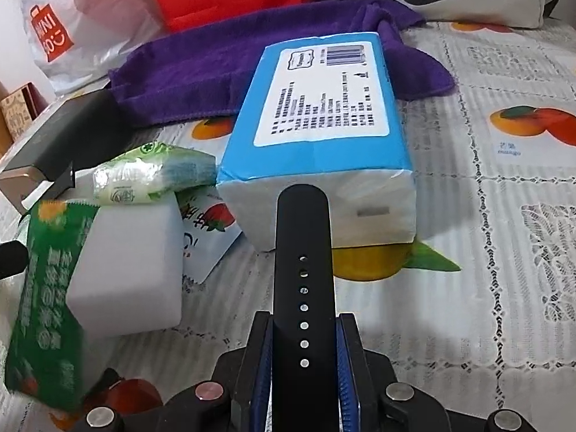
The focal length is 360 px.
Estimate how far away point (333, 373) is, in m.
0.10
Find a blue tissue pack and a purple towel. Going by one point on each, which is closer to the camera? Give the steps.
Blue tissue pack: at (318, 119), depth ≈ 16.7 cm
Purple towel: at (208, 66), depth ≈ 38.9 cm
Comparison: 16.7 < 38.9
Answer: blue tissue pack
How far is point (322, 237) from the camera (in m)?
0.13
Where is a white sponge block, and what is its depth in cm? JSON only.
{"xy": [124, 289], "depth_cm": 14.0}
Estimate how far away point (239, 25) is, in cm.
41.7
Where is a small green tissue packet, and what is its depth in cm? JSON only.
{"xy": [44, 354], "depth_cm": 14.2}
